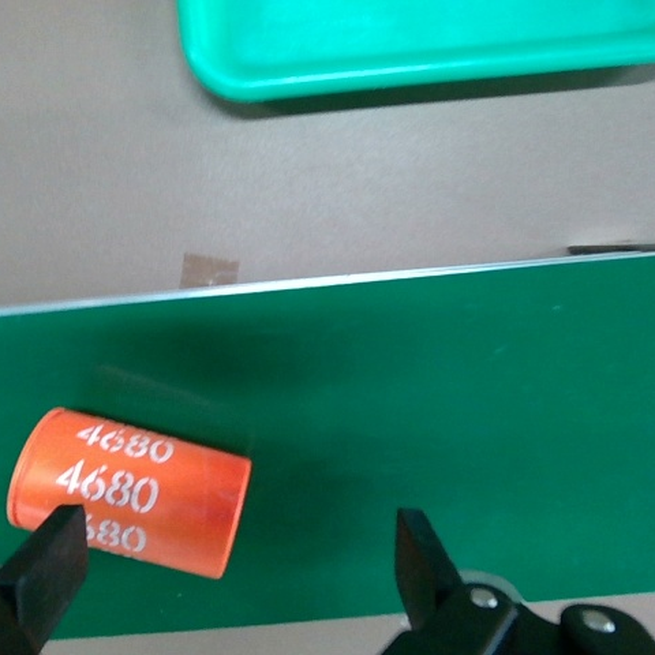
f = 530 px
Prompt: Could you tell me the width of the orange cylinder? Tell me briefly.
Response: The width of the orange cylinder is 4.6cm.

Prompt: If you measured the orange cylinder with a tape, what would you get along its longest side? Tell me briefly.
Response: The estimated length of the orange cylinder is 8.4cm.

